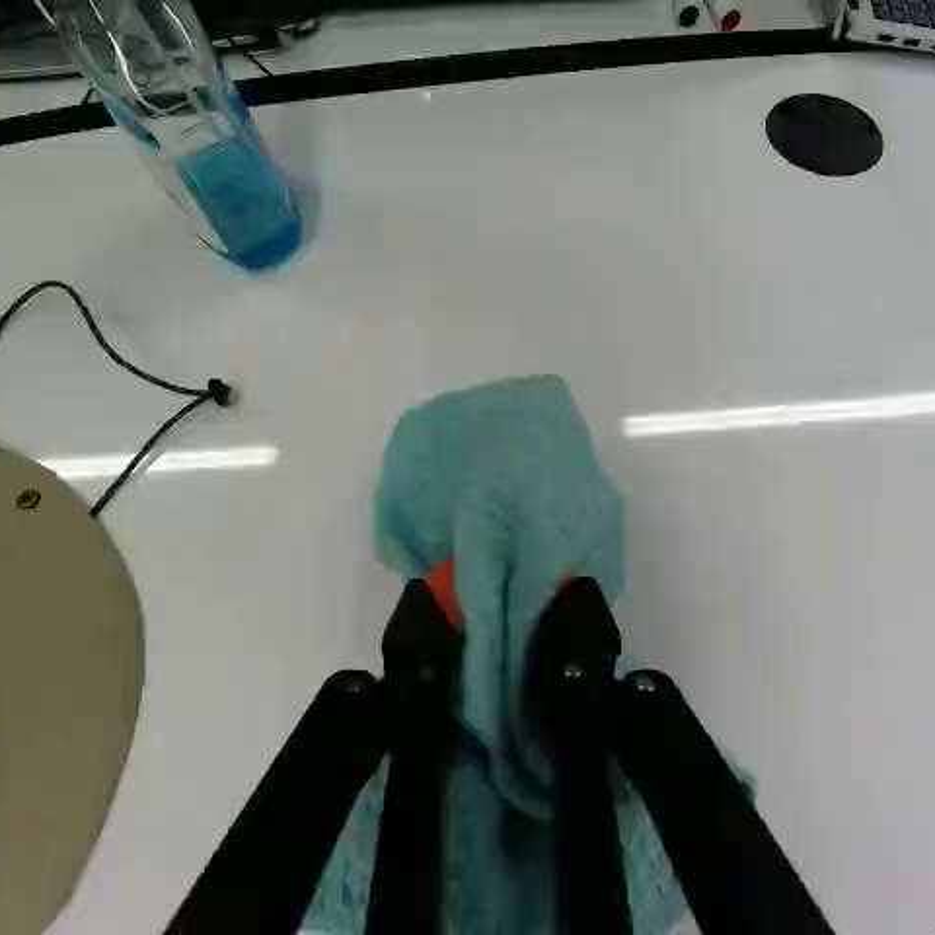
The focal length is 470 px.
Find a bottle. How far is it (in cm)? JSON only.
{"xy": [147, 57], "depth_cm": 21.9}
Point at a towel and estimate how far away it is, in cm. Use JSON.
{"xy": [491, 486], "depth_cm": 13.7}
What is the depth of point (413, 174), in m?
0.359
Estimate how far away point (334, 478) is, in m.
0.286
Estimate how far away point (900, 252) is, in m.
0.325
